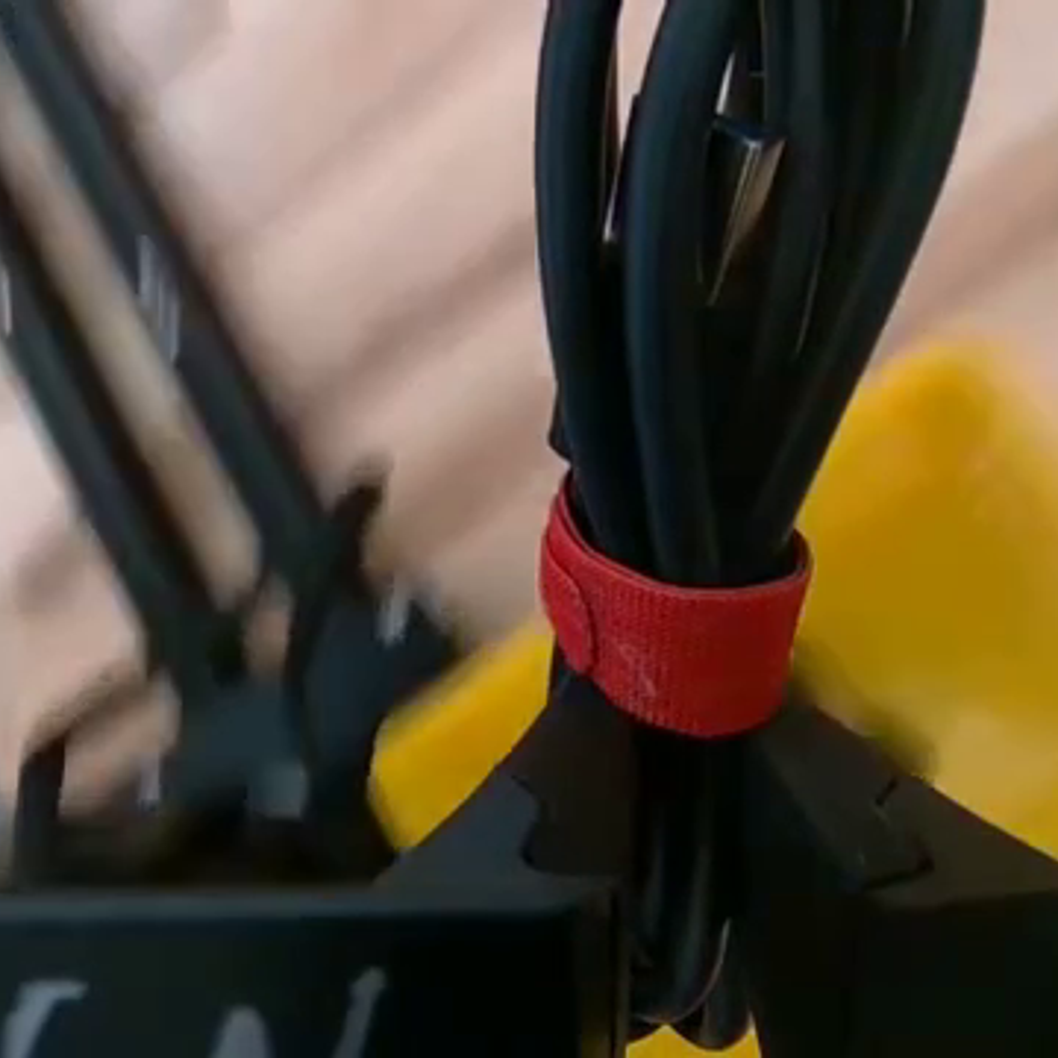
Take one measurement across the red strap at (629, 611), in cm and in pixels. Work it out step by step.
Actual size ≈ 2.5 cm
Edges: (539, 592), (792, 647)
Size in the image = √((792 − 539)² + (647 − 592)²) = 259 px
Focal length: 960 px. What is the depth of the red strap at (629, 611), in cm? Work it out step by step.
Distance from the camera = focal length × actual size / size in the image = 960 × 2.5 / 259 = 9.3 cm
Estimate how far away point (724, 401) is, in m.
0.087
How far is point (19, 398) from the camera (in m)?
0.335
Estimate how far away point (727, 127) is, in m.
0.081
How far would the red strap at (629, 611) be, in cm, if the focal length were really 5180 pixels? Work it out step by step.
Distance from the camera = focal length × actual size / size in the image = 5180 × 2.5 / 259 = 50.0 cm
